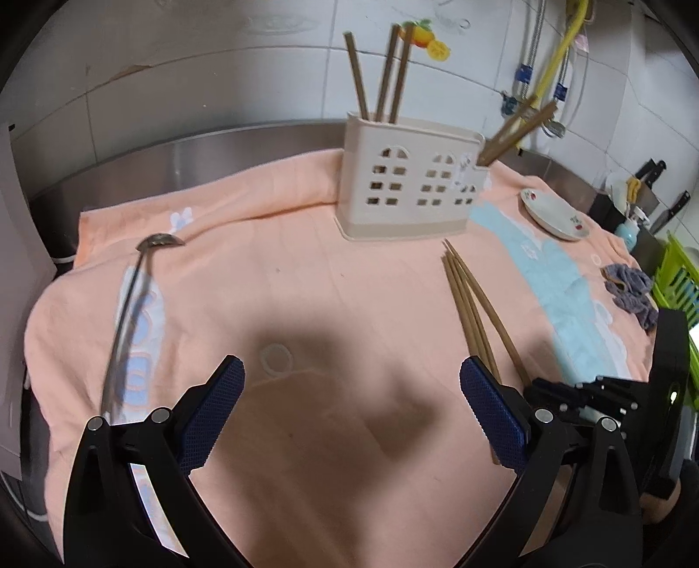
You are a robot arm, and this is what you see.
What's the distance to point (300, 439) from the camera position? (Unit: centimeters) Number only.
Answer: 16
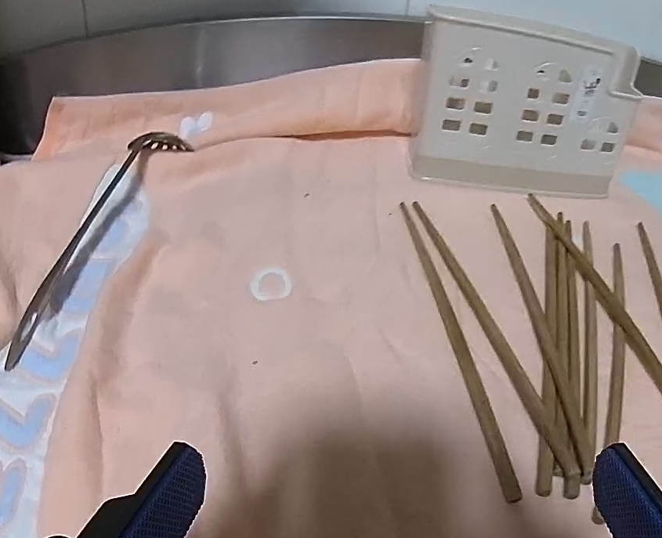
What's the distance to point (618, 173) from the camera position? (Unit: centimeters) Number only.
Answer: 44
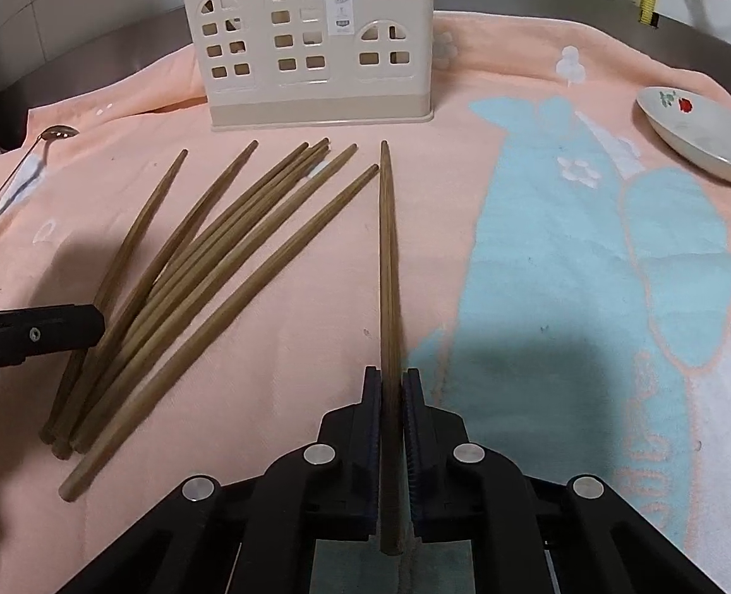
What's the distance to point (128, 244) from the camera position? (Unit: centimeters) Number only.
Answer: 20
